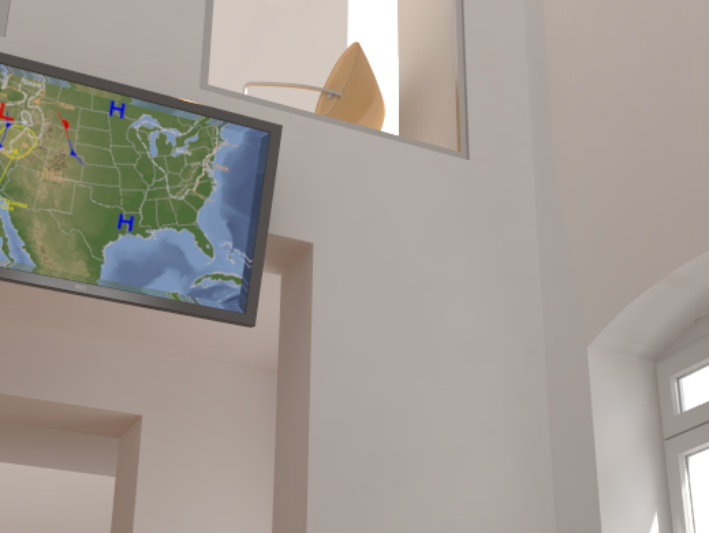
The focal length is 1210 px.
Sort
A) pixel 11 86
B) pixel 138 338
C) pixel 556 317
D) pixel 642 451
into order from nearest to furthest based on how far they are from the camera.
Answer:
pixel 11 86 < pixel 642 451 < pixel 556 317 < pixel 138 338

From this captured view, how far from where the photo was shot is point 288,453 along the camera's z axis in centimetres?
481

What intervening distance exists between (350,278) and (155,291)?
885mm

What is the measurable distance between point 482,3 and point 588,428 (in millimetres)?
2272

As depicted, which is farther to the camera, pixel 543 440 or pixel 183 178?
pixel 543 440

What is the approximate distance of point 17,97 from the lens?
4.42 m

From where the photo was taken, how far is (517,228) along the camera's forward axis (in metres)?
5.54

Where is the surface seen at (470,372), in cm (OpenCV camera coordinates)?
(49, 45, 511)

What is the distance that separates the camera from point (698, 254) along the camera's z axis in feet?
14.8

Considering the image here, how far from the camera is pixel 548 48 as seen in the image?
583 centimetres

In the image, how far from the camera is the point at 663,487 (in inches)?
194

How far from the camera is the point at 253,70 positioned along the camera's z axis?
527 centimetres

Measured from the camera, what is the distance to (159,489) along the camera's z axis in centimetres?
687

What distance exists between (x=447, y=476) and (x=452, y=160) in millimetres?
1492

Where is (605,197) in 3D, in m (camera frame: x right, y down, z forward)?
(1.06, -0.29, 5.14)

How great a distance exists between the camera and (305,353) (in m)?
4.86

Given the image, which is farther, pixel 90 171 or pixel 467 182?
pixel 467 182

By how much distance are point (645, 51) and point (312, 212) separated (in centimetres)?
155

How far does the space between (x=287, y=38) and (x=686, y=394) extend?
2.33m

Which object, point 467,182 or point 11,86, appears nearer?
point 11,86

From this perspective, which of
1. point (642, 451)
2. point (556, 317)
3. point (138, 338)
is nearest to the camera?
point (642, 451)

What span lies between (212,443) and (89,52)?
2.94 m

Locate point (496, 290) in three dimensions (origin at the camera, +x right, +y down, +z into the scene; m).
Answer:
(0.63, 0.11, 5.35)
